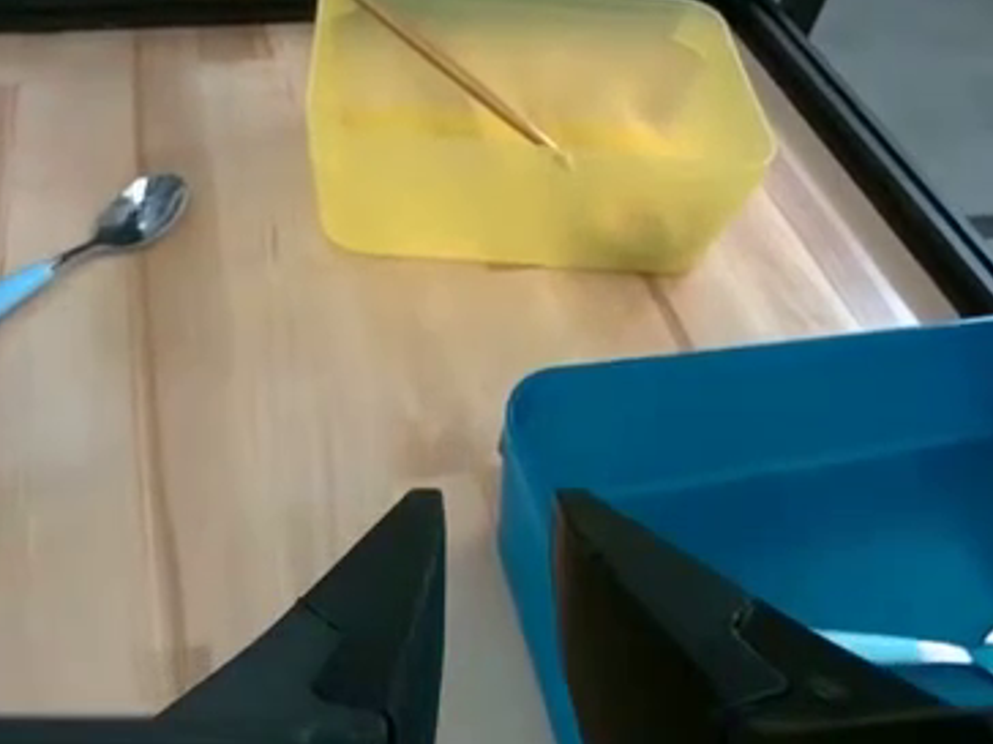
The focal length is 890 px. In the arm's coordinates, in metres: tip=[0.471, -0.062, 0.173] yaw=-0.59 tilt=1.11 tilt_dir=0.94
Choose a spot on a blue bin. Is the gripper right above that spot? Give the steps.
Blue bin: at (983, 445)
Going straight down, the gripper lands: below the image
Error right in the image ≈ 0.219 m
Error up in the image ≈ 0.158 m
Image right, in the arm's axes = (cos(yaw), sin(yaw)) = (cos(-0.59), sin(-0.59)) = (0.831, -0.556)
Image up, in the arm's axes = (-sin(yaw), cos(yaw)) = (0.556, 0.831)
Move = error right × image right + error up × image up = 0.219 × (0.831, -0.556) + 0.158 × (0.556, 0.831) = (0.270, 0.010) m
Target = tip + move = (0.471, -0.062) + (0.270, 0.010) = (0.741, -0.052) m
Length of the move = √(0.270² + 0.010²) = 0.270 m
Lined up (within 0.02 m)? 0.270 ≥ 0.02, so no
